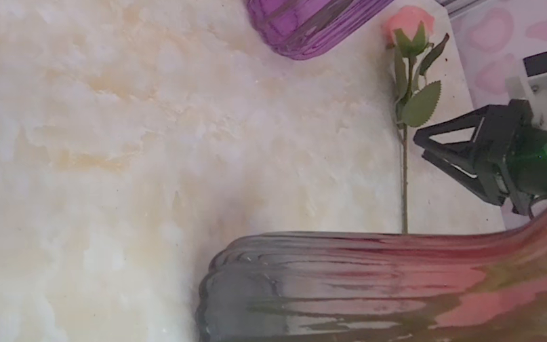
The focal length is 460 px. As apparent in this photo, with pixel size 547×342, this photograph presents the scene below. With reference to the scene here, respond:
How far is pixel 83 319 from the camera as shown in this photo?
9.49 inches

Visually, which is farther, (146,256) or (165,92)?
(165,92)

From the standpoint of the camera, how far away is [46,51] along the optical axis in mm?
257

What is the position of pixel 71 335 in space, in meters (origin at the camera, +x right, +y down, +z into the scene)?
(-0.110, 0.082, 0.234)

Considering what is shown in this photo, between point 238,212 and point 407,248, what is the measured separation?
0.144m

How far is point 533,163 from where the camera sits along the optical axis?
44.8 centimetres

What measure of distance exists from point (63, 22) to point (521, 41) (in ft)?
2.502

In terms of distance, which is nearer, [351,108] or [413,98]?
[351,108]

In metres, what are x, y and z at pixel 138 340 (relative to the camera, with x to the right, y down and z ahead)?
(-0.081, 0.093, 0.264)

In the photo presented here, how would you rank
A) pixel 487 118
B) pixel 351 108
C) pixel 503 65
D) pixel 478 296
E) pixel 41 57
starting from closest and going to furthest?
1. pixel 478 296
2. pixel 41 57
3. pixel 487 118
4. pixel 351 108
5. pixel 503 65

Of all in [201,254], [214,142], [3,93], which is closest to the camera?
[3,93]

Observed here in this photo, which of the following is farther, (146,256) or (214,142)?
(214,142)

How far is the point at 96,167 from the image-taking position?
0.875 ft

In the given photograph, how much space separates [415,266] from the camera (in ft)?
0.756

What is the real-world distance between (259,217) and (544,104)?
11.44 inches

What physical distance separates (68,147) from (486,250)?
21.7 centimetres

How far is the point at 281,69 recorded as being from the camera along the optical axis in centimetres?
43.7

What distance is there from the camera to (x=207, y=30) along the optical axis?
37.1 centimetres

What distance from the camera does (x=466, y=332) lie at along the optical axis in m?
0.213

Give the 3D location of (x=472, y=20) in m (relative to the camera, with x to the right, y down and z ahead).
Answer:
(0.333, -0.250, 0.864)

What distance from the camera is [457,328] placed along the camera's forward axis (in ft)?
0.707

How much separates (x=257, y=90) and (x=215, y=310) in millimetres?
188

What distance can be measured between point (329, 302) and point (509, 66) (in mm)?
708
